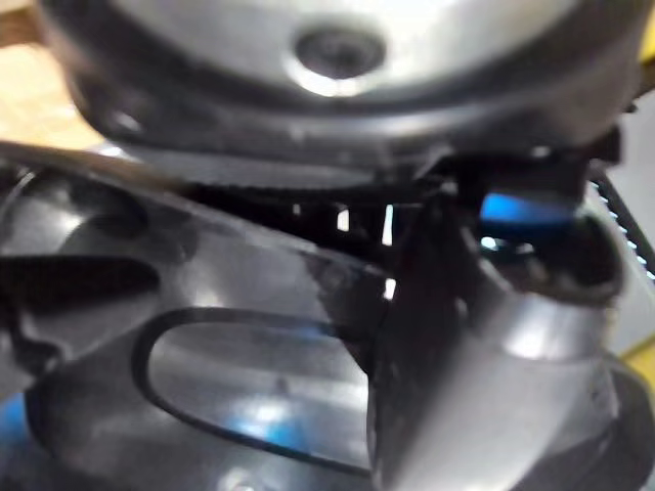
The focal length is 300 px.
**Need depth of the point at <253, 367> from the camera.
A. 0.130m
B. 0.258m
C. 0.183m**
A. 0.130m

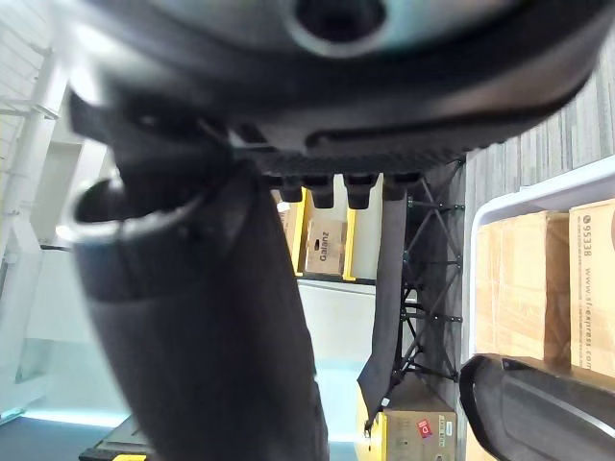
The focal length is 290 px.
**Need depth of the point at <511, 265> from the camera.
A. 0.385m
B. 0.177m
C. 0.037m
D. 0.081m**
A. 0.385m

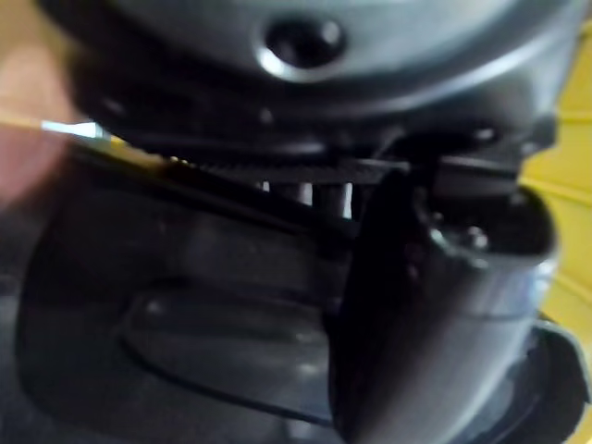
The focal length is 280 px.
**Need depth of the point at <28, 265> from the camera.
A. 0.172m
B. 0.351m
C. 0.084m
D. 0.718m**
C. 0.084m

